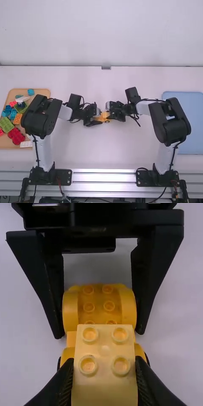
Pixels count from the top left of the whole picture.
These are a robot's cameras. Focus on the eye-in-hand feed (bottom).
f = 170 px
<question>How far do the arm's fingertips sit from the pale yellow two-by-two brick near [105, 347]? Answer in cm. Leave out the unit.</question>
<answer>1.4</answer>
